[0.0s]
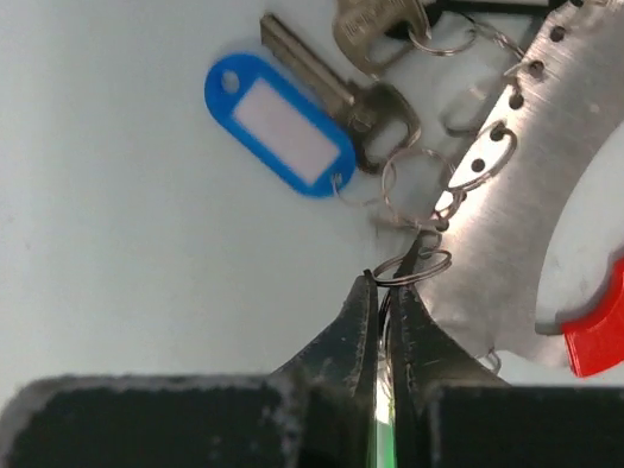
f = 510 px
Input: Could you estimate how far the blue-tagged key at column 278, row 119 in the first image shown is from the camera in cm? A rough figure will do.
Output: Roughly 15 cm.
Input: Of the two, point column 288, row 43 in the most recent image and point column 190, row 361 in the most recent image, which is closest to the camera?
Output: Point column 288, row 43 in the most recent image is closer to the camera.
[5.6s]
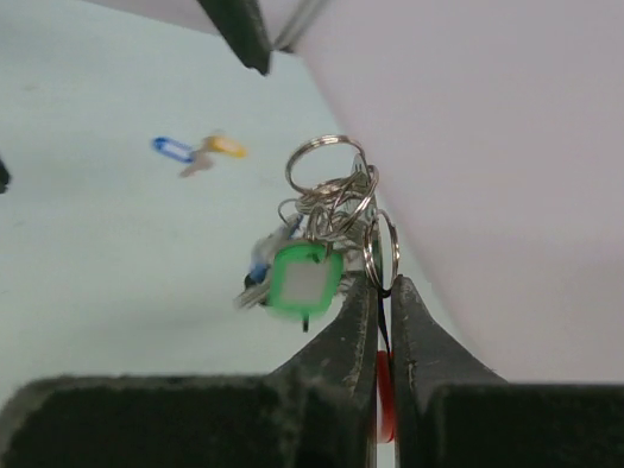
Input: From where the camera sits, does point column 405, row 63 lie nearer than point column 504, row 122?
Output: nope
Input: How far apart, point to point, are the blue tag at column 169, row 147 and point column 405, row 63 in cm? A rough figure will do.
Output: That's roughly 38 cm.
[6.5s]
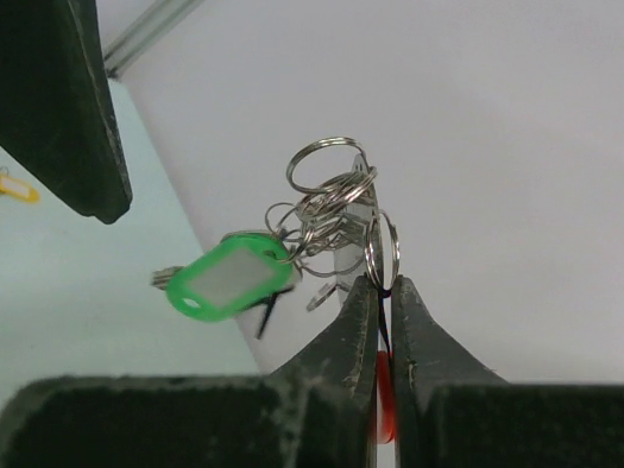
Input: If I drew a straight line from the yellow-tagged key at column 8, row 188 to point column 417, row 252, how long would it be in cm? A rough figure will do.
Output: I'd say 46 cm.
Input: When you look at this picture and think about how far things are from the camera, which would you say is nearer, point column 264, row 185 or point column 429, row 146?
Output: Point column 429, row 146, I think.
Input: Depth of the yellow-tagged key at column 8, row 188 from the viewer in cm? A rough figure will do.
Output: It's about 58 cm away.
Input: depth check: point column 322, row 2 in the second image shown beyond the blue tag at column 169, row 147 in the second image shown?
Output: yep
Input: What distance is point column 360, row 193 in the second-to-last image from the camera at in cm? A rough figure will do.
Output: Close to 15 cm.
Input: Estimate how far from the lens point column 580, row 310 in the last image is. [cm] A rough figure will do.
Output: The depth is 55 cm.
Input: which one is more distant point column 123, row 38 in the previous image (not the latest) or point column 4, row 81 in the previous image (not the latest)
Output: Point column 123, row 38 in the previous image (not the latest) lies farther out.
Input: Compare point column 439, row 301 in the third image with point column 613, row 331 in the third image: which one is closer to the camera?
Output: That's point column 613, row 331 in the third image.
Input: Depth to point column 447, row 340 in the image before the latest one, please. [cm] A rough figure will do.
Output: 9 cm or so.
